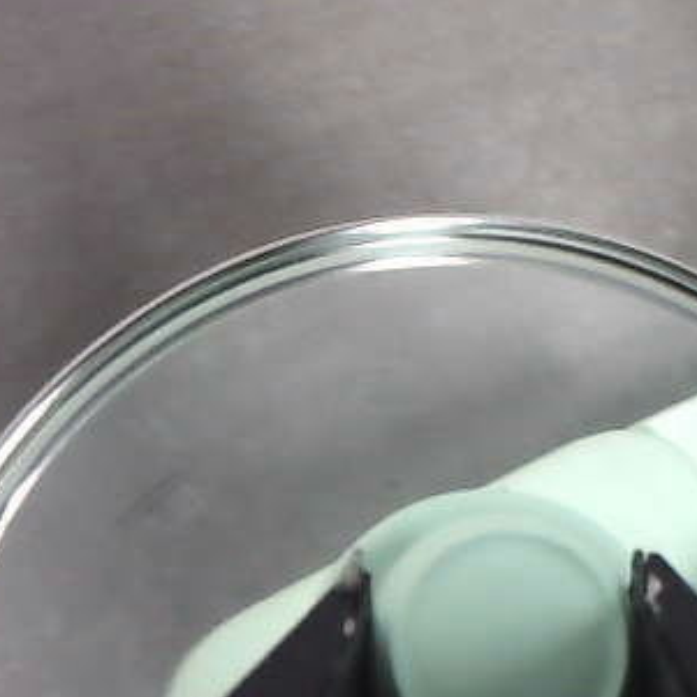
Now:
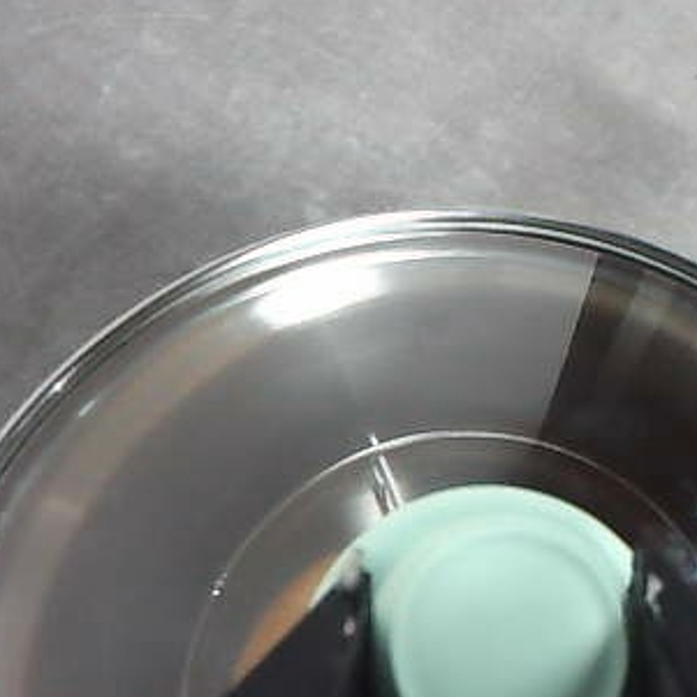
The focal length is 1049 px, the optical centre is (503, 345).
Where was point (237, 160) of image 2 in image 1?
out of view
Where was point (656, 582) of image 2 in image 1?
on the gripper
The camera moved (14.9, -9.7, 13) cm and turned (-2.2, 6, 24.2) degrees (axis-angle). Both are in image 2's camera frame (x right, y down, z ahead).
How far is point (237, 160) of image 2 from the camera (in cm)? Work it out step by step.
Match in image 1: out of view, so can't triangulate
Depth ≈ 34.0 cm
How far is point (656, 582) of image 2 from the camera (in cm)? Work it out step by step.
Match in image 1: it moves with the camera, so can't triangulate
Depth ≈ 11.2 cm
